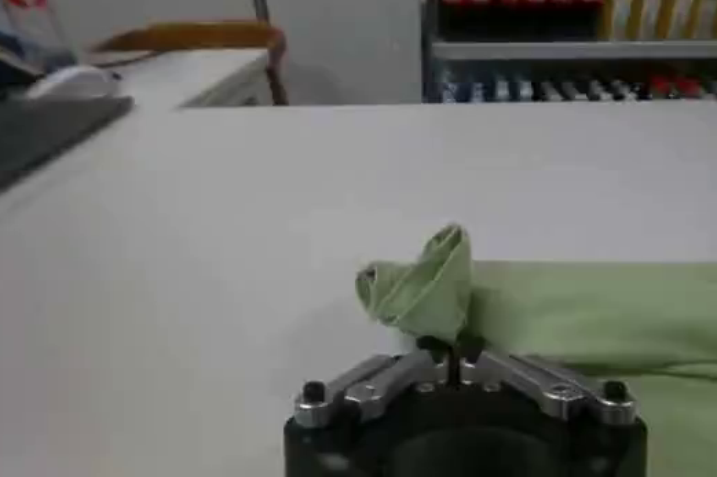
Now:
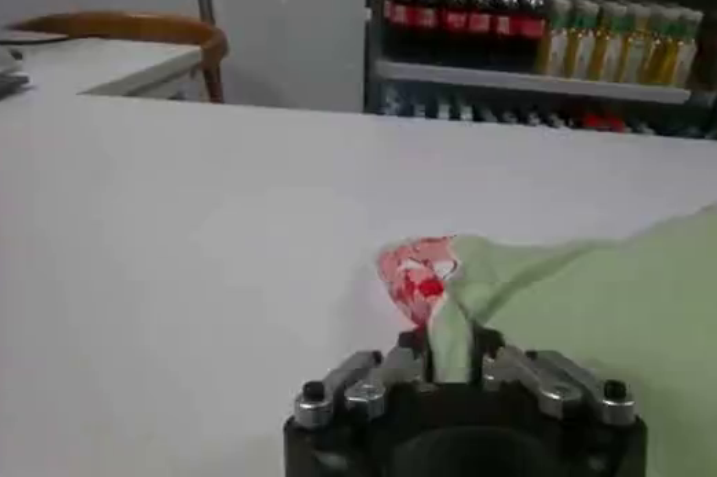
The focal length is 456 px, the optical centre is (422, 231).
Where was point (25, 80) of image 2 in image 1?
[128, 100]
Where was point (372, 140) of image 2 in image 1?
[452, 130]
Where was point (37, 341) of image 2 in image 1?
[206, 342]
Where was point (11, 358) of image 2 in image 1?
[190, 357]
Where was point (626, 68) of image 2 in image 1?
[698, 22]
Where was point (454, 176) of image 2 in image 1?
[541, 161]
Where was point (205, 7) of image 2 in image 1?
[260, 7]
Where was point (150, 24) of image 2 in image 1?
[214, 29]
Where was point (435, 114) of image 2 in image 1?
[493, 93]
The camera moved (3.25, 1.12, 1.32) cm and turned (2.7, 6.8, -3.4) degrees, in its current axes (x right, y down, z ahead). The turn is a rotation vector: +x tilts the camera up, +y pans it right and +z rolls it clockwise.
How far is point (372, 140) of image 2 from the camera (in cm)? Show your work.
In image 1: (452, 130)
Lens distortion: small
Without the rotation = (452, 130) rotated by (-2.7, -6.8, 3.4) degrees = (403, 153)
Shift in x = 403 − 372 = 31 px
Pixels from centre = 403 − 422 = -19 px
Depth = (focal length × move right − pixels from centre × move ahead) ÷ shift = (456 × 3.25 − (-19) × 1.32) ÷ 31 = (1482 − (-25.08)) ÷ 31 = 1507.08 ÷ 31 = 48.6 cm
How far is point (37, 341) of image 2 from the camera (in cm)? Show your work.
In image 1: (206, 342)
Lens distortion: small
Without the rotation = (206, 342) rotated by (-2.7, -6.8, 3.4) degrees = (125, 358)
Shift in x = 125 − 37 = 88 px
Pixels from centre = 125 − 422 = -297 px
Depth = (focal length × move right − pixels from centre × move ahead) ÷ shift = (456 × 3.25 − (-297) × 1.32) ÷ 88 = (1482 − (-392.04)) ÷ 88 = 1874.04 ÷ 88 = 21.3 cm
